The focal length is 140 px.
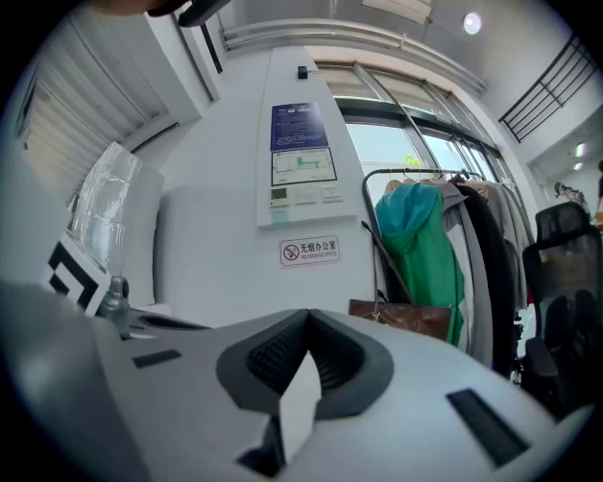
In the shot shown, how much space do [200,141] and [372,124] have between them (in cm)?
158.0

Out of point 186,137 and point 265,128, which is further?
point 186,137

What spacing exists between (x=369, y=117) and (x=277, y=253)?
5.213ft

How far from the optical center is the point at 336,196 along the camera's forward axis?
0.584 m

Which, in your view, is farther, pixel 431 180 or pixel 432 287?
pixel 431 180

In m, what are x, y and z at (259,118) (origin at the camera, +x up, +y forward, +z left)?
(0.788, 0.748, 0.277)

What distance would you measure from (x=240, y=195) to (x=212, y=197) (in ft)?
0.523

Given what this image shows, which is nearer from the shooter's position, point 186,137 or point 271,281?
point 271,281

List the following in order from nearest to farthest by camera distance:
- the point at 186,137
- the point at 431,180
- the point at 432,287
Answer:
the point at 432,287 < the point at 431,180 < the point at 186,137

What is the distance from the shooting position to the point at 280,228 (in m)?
0.612

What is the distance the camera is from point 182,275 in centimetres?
57.7

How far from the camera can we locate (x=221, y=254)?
1.960 ft

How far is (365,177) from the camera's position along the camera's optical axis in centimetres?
59.8

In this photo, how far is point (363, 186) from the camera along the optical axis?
594 millimetres

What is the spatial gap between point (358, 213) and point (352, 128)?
3.910 ft

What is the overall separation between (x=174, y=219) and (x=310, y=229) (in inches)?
28.92

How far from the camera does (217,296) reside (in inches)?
22.03

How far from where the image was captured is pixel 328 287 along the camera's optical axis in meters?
0.554

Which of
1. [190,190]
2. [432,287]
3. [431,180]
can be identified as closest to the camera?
[432,287]

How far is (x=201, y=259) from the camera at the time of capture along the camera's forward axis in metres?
0.594

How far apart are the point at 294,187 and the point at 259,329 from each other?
0.597 m

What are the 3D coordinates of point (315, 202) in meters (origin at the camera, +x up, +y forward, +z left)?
(0.161, 0.581, -0.057)

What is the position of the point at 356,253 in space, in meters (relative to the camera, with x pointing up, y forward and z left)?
(-0.054, 0.567, -0.226)
